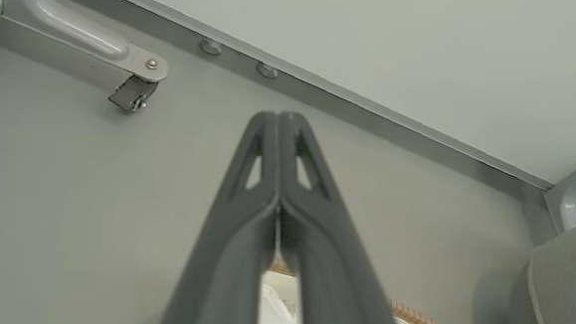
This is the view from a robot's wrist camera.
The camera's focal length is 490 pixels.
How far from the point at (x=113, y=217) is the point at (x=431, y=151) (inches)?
23.4 in

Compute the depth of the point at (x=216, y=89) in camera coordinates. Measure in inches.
29.4 in

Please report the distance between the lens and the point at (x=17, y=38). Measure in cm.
61.7 cm

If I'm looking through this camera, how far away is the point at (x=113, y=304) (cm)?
50.9 cm

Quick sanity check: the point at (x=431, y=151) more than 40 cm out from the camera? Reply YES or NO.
YES

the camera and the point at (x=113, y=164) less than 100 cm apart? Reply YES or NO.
YES

